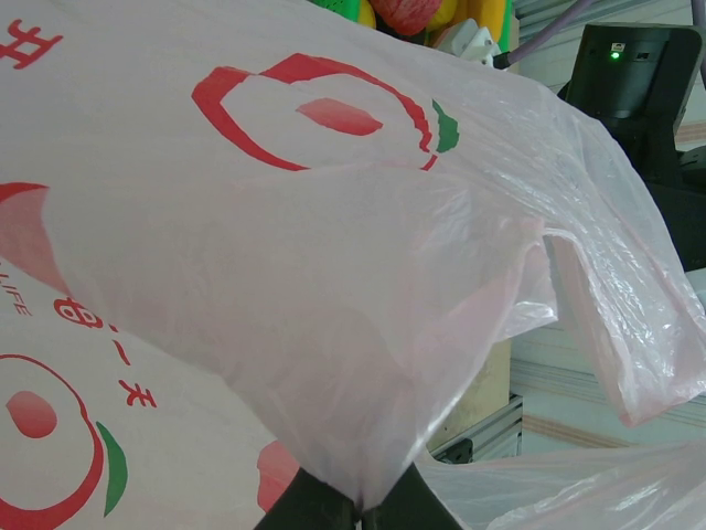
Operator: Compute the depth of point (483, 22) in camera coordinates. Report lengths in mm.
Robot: 472 millimetres
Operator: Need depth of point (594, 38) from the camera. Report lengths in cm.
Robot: 28.3 centimetres
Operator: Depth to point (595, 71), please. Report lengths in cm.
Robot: 28.8 centimetres
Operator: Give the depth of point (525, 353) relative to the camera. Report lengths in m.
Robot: 0.841 metres
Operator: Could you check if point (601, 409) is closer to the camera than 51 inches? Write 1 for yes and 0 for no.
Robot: 1
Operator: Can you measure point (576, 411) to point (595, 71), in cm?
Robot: 68.4 centimetres
